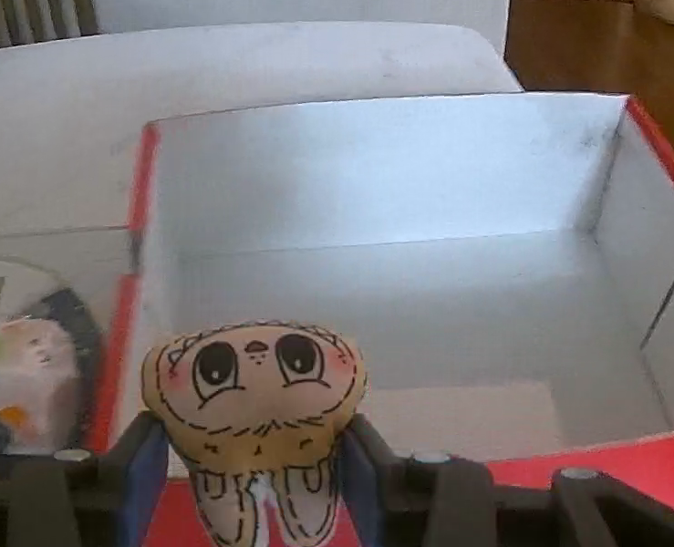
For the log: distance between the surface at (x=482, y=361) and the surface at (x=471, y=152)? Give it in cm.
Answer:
Roughly 11.2 centimetres.
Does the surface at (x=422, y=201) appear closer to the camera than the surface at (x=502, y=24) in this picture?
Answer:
yes
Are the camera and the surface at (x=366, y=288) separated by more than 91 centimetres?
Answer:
no
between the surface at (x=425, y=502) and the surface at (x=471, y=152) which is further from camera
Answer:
The farther one is the surface at (x=471, y=152).
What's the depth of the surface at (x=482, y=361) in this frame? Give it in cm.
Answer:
Its depth is about 35.2 centimetres.
